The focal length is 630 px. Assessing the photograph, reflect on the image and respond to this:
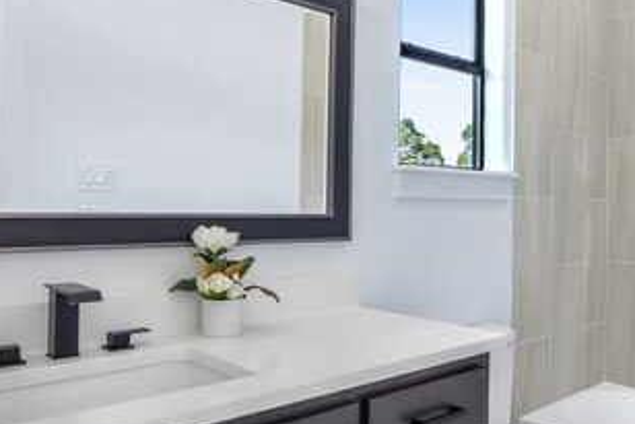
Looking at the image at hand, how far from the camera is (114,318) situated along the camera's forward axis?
1446 millimetres

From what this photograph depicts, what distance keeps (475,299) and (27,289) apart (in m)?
1.46

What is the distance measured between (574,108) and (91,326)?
2167 mm

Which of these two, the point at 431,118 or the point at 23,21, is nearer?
the point at 23,21

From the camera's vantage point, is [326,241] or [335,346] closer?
[335,346]

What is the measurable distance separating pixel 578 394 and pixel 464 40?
161 centimetres

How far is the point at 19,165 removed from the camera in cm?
136

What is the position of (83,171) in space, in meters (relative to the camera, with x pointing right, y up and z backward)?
(-0.49, 0.09, -1.44)

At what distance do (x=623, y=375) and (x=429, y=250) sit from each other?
1438 millimetres

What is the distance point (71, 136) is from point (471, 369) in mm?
1005

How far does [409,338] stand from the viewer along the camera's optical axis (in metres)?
1.41

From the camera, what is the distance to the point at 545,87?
8.28ft

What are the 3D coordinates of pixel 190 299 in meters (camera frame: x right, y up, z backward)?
(-0.29, -0.21, -1.55)

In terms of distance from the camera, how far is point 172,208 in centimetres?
155

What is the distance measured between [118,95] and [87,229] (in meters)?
0.31

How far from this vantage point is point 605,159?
2.87 metres

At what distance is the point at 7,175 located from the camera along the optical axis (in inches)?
53.0

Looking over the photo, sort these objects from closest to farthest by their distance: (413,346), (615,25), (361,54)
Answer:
(413,346) < (361,54) < (615,25)

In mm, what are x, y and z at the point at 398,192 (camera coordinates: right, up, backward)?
(267, 63, -1987)

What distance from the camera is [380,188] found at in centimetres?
195

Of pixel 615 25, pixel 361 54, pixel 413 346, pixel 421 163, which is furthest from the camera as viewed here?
pixel 615 25

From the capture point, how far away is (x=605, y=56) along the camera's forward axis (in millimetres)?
2849

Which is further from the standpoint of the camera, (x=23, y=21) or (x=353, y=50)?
(x=353, y=50)
